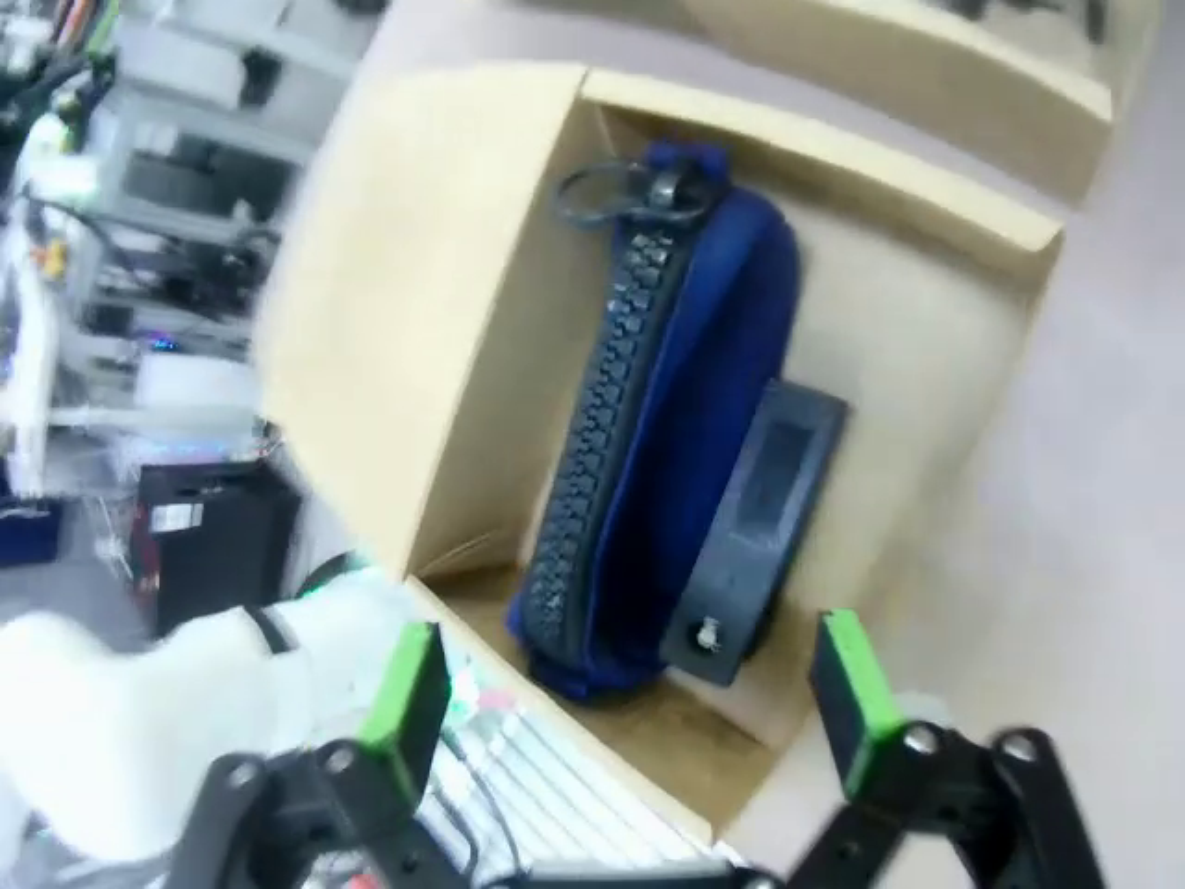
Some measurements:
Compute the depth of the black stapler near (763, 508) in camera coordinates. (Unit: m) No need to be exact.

0.26 m from the camera.

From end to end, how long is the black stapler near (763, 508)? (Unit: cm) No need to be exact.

Approximately 13 cm.

